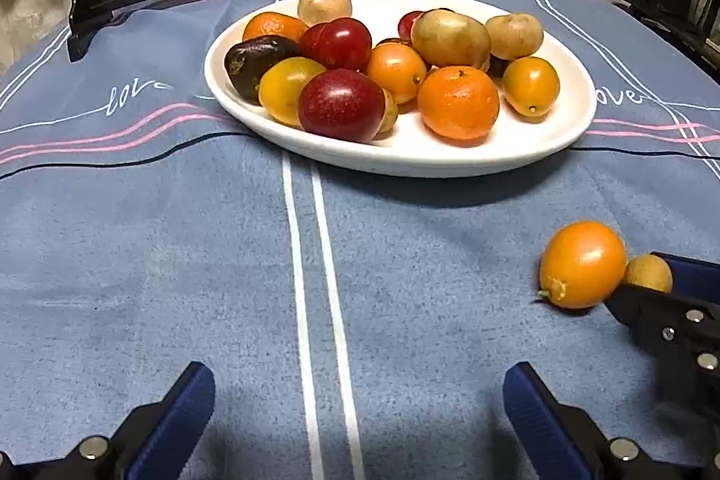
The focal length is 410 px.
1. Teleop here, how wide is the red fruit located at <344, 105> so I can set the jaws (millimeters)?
My estimate is 38 millimeters.
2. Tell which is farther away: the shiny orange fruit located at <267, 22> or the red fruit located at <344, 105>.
The shiny orange fruit is further.
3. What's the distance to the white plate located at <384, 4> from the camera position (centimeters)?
About 31.0 centimeters from the camera.
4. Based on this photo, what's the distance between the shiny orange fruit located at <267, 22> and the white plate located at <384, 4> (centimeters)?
My estimate is 13.4 centimeters.
